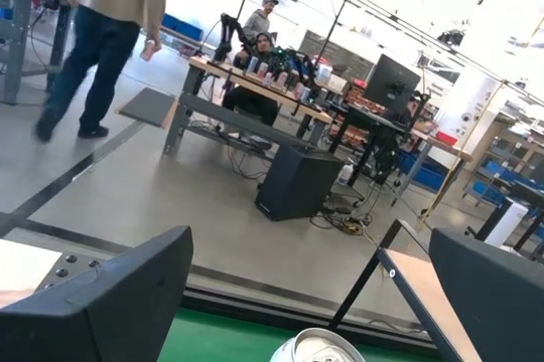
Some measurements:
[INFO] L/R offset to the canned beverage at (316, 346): right: 0.03 m
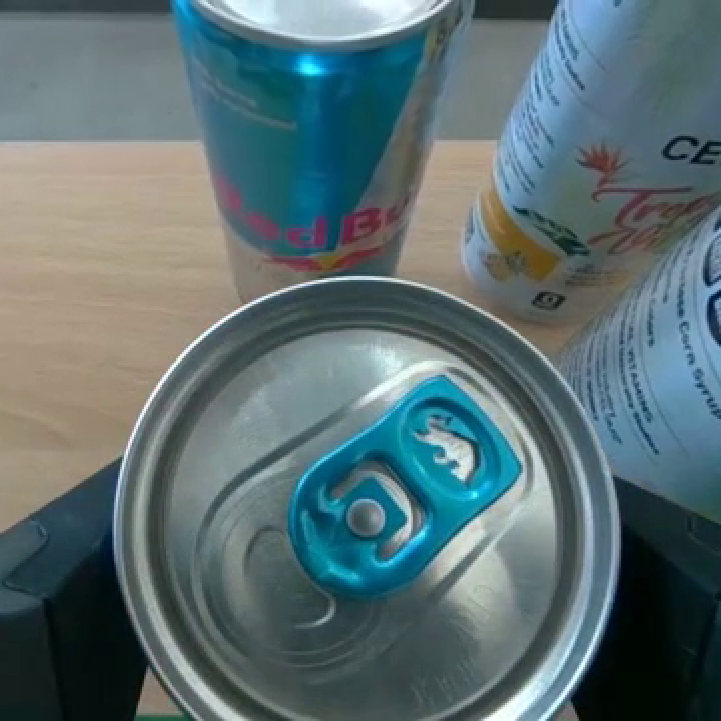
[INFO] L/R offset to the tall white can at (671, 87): right: 0.06 m
